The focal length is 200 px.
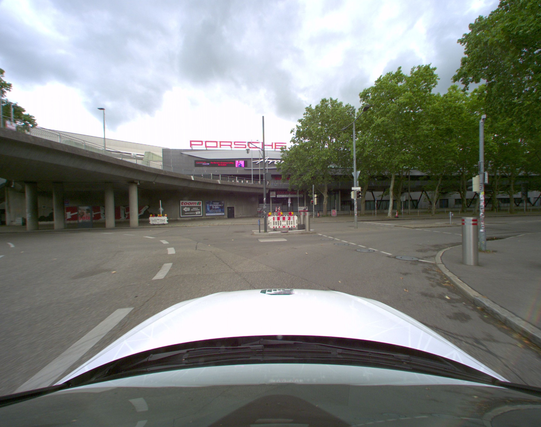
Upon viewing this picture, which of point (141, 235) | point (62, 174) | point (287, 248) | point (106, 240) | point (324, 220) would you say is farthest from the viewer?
point (324, 220)

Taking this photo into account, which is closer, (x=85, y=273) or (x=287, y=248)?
(x=85, y=273)

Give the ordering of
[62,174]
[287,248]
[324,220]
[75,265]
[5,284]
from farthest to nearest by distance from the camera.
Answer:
[324,220] > [62,174] > [287,248] > [75,265] > [5,284]

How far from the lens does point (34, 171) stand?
57.2 feet

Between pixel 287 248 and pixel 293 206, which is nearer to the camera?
pixel 287 248

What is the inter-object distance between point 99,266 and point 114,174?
18.1m

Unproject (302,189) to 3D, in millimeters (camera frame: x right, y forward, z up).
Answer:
(5295, 38663, 4272)

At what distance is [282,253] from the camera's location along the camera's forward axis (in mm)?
7557

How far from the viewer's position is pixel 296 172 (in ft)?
111

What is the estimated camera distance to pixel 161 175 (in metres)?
24.5

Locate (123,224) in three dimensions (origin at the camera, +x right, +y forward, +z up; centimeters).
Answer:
(-2050, 2751, -166)

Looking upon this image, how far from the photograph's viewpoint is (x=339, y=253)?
756cm

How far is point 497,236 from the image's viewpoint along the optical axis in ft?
35.8

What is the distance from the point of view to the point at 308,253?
7414mm

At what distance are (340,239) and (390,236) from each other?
3.13 meters

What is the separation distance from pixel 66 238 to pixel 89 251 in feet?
28.0

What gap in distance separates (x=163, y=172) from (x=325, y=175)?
2241 cm

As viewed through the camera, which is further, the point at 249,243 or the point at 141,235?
the point at 141,235

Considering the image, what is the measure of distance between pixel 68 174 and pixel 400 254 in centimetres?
2709

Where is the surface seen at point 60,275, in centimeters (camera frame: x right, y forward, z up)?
(-534, 506, -156)

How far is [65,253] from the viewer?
807 cm

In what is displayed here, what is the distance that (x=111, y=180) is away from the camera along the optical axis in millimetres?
22360

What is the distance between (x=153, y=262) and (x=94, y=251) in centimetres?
420
